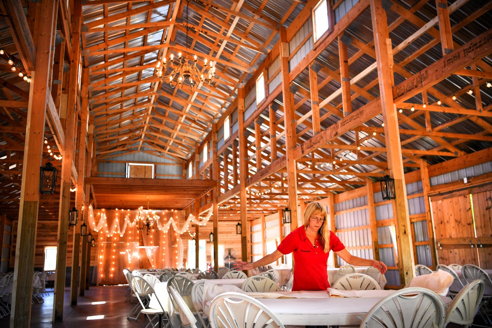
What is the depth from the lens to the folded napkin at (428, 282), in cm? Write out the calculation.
Edge pixels: (411, 280), (448, 290)
Actual size across the view ≈ 29.9 cm
Apparent size = √((448 − 411)² + (290 − 280)²) = 38 px
Focal length ≈ 400 px
Depth = focal length × actual size / apparent size = 400 × 29.9 / 38 = 314.7 cm
